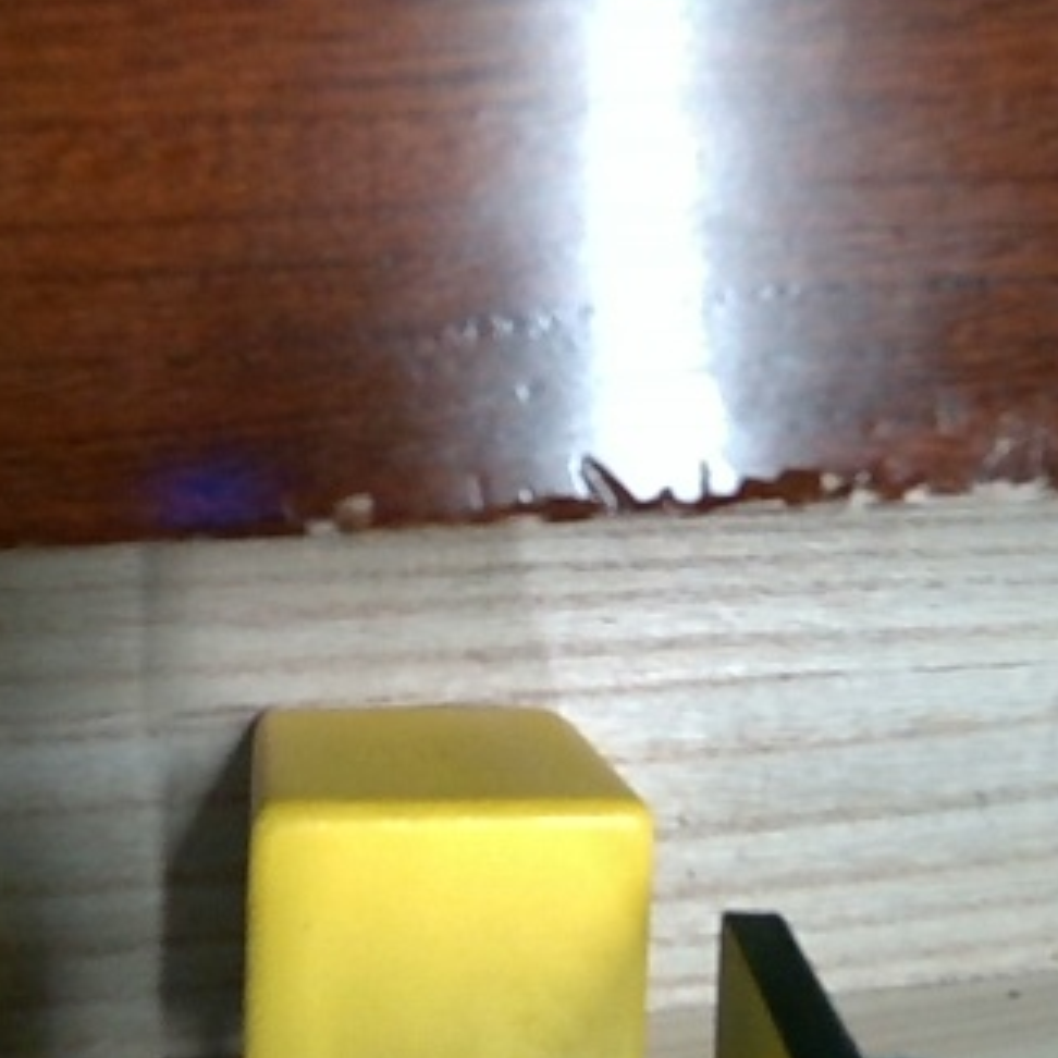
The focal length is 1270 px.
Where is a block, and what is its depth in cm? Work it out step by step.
Pixel: (452, 853)
Opposite edges: (250, 950), (645, 963)
Apparent size = sqrt((645 - 250)**2 + (963 - 950)**2) = 395 px
True size ~ 4.8 cm
Distance from the camera = focal length * true size / apparent size = 1270 * 4.8 / 395 = 15.4 cm
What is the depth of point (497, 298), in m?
0.11
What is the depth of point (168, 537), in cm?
10.6
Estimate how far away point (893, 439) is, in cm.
11.4
